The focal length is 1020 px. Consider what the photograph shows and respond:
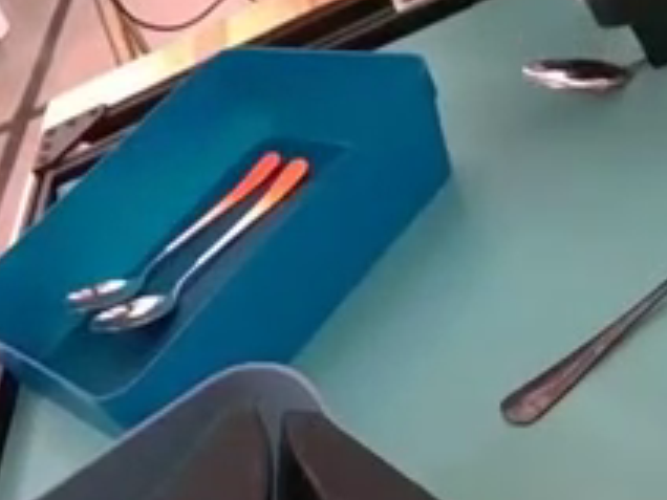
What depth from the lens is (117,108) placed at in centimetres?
79.7

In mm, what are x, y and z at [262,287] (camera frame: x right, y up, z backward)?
(-36, -18, -489)

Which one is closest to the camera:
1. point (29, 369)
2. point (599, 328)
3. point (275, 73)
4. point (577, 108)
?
point (599, 328)

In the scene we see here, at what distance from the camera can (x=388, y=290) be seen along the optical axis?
0.53 meters

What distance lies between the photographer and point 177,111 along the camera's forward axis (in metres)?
0.65

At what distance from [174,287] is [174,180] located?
3.30 inches

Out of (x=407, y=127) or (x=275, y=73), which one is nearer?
(x=407, y=127)

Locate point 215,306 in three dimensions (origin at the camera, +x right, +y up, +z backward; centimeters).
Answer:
(-5.6, -2.6, -46.9)

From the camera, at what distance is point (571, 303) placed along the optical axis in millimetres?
472

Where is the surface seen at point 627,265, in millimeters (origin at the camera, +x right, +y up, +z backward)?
(127, -7, -476)

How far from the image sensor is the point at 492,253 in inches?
20.38

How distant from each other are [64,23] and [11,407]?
3309 millimetres

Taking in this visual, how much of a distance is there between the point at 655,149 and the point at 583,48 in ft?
0.35

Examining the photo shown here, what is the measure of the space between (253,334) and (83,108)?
1.393 feet

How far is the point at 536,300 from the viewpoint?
482 millimetres

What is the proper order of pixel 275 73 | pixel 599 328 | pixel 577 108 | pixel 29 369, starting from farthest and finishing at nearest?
pixel 275 73
pixel 577 108
pixel 29 369
pixel 599 328

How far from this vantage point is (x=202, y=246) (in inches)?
24.66

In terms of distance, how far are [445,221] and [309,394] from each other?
0.627 ft

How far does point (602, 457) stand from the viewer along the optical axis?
0.41m

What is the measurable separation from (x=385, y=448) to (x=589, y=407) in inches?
3.41

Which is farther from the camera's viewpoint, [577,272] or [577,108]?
[577,108]

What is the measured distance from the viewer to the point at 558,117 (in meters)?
0.57

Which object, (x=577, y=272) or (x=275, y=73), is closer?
(x=577, y=272)
